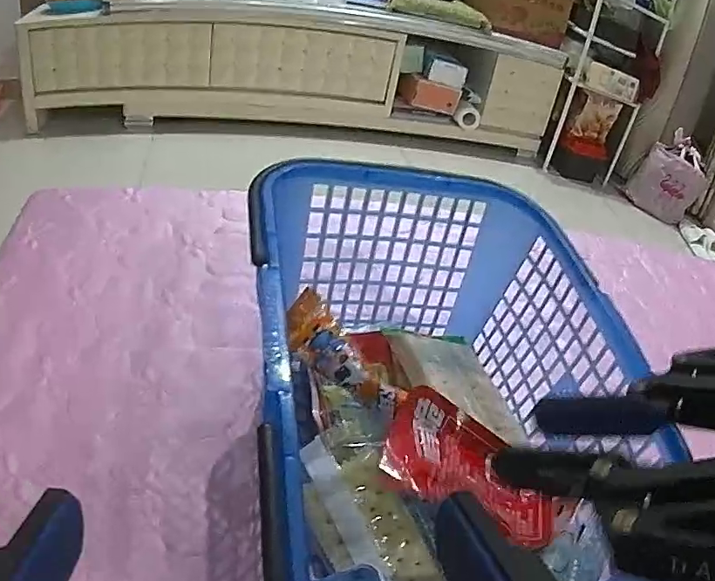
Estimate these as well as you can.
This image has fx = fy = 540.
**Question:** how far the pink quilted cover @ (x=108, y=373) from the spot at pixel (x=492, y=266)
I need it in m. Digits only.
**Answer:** 0.25

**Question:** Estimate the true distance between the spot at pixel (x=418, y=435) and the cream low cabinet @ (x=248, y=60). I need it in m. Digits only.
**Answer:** 1.42

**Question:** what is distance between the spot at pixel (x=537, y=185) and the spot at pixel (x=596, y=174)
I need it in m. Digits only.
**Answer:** 0.33

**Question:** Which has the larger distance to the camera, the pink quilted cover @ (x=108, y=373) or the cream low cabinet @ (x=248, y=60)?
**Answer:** cream low cabinet

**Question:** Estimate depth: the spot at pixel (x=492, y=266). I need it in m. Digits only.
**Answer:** 0.34

